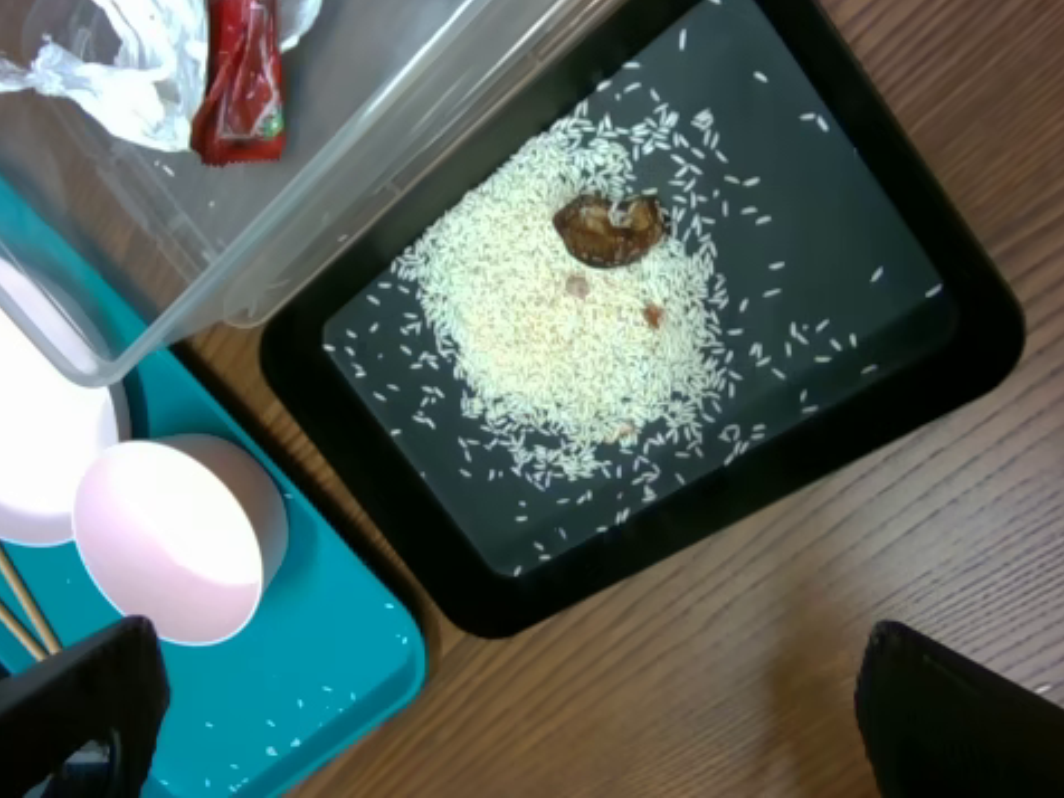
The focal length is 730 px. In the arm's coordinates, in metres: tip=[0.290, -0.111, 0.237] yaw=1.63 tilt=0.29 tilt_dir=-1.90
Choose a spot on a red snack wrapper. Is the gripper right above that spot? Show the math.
Red snack wrapper: at (238, 126)
Spot straight below the gripper: (660, 306)
Error right in the image ≈ -0.186 m
Error up in the image ≈ 0.075 m
Image right, in the arm's axes = (cos(yaw), sin(yaw)) = (cos(1.63), sin(1.63)) = (-0.059, 0.998)
Image up, in the arm's axes = (-sin(yaw), cos(yaw)) = (-0.998, -0.059)
Move = error right · image right + error up · image up = -0.186 · (-0.059, 0.998) + 0.075 · (-0.998, -0.059) = (-0.064, -0.190) m
New position = tip + move = (0.290, -0.111) + (-0.064, -0.190) = (0.226, -0.301) m
Length of the move = √((-0.064)² + (-0.190)²) = 0.200 m
Lined up (within 0.02 m)? 0.200 ≥ 0.02, so no
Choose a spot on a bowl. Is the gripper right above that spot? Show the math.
Bowl: at (179, 510)
Spot straight below the gripper: (660, 306)
Error right in the image ≈ -0.264 m
Error up in the image ≈ -0.134 m
Image right, in the arm's axes = (cos(yaw), sin(yaw)) = (cos(1.63), sin(1.63)) = (-0.059, 0.998)
Image up, in the arm's axes = (-sin(yaw), cos(yaw)) = (-0.998, -0.059)
Move = error right · image right + error up · image up = -0.264 · (-0.059, 0.998) + (-0.134) · (-0.998, -0.059) = (0.149, -0.256) m
New position = tip + move = (0.290, -0.111) + (0.149, -0.256) = (0.439, -0.367) m
Length of the move = √(0.149² + (-0.256)²) = 0.296 m
Lined up (within 0.02 m)? 0.296 ≥ 0.02, so no
